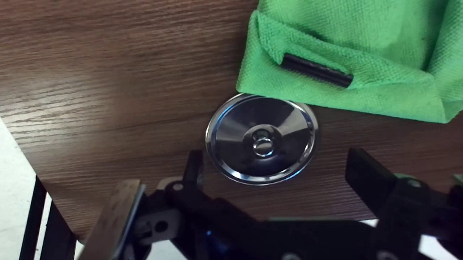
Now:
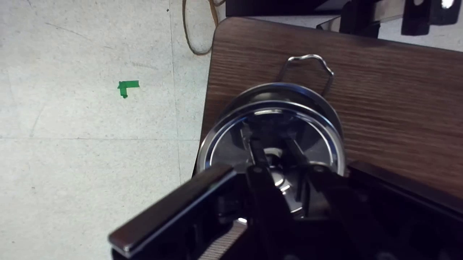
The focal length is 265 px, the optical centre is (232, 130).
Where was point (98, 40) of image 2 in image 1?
out of view
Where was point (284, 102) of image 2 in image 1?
moved
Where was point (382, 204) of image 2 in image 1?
on the gripper
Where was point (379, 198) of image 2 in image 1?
on the gripper
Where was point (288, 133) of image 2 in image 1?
moved
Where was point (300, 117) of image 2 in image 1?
moved
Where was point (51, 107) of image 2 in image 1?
out of view
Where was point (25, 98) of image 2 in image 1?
out of view
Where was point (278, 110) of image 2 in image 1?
moved
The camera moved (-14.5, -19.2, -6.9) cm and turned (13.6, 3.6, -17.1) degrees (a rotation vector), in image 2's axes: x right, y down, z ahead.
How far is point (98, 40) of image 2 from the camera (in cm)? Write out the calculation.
In image 1: out of view, so can't triangulate
Depth by eye ≈ 88.2 cm
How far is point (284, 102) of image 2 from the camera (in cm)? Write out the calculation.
In image 1: it moved, so can't triangulate
Depth by eye ≈ 16.6 cm
